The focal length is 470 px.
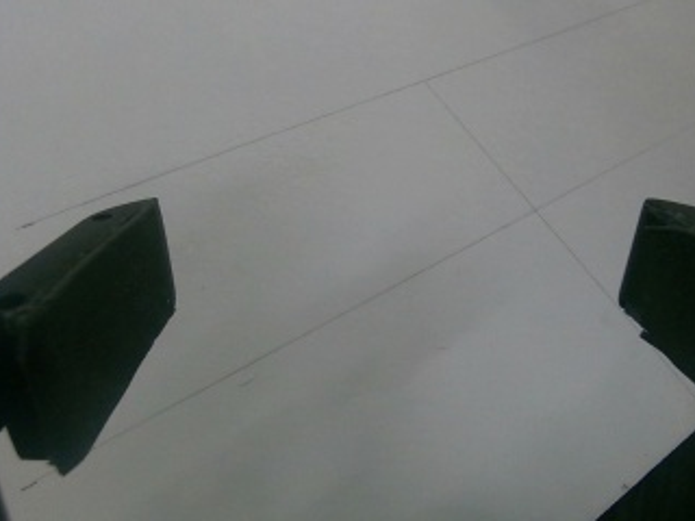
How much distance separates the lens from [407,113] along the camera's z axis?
0.24 m

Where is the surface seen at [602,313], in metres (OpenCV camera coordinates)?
(0.109, 0.023, 0.195)

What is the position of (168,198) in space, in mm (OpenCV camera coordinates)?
(-75, -26, 200)

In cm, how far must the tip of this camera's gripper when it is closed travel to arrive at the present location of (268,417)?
8.9

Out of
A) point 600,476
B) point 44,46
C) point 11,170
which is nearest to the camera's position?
point 600,476

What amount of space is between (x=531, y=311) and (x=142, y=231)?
16.1 cm

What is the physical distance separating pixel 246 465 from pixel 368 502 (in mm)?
42

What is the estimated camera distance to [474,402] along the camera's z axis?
173 millimetres

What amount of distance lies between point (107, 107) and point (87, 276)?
0.608 ft

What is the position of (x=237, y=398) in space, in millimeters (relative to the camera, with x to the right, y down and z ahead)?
(-38, 48, 166)

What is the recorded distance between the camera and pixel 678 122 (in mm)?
255

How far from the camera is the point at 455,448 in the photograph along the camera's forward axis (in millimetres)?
165

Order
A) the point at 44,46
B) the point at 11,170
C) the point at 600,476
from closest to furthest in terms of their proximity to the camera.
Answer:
the point at 600,476 → the point at 11,170 → the point at 44,46

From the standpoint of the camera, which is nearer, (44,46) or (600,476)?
(600,476)

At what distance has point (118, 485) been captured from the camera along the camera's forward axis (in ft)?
0.49

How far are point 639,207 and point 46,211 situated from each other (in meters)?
0.27

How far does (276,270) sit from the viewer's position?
0.19 metres

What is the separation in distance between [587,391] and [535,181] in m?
0.10

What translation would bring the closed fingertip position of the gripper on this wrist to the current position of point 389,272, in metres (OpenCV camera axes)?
(0.008, 0.010, 0.088)

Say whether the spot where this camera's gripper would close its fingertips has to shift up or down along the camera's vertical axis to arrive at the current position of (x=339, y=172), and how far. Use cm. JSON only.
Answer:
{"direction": "up", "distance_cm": 3.6}

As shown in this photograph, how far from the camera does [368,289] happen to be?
19.0cm

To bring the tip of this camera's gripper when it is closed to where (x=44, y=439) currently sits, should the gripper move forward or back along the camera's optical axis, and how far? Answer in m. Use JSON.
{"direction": "back", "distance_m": 0.046}

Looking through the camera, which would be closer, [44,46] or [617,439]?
[617,439]

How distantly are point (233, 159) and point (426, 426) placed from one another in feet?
0.46

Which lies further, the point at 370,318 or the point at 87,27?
the point at 87,27

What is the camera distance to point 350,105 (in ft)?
0.78

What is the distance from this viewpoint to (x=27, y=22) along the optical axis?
0.24 m
